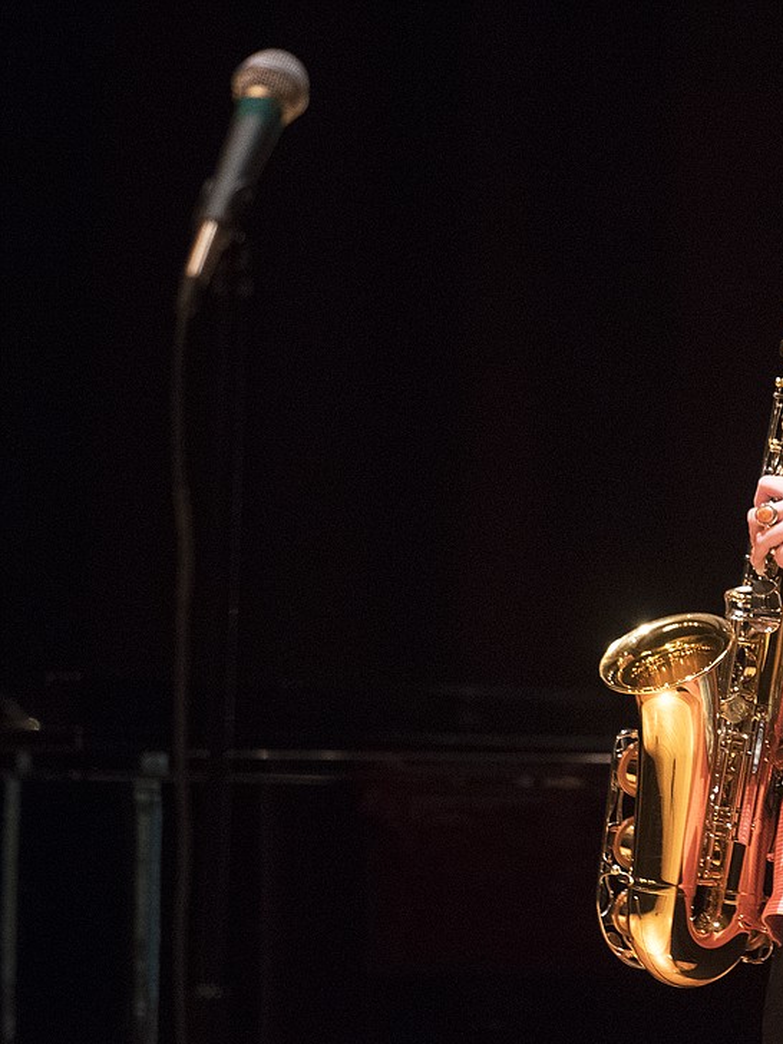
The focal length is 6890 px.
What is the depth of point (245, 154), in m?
5.248
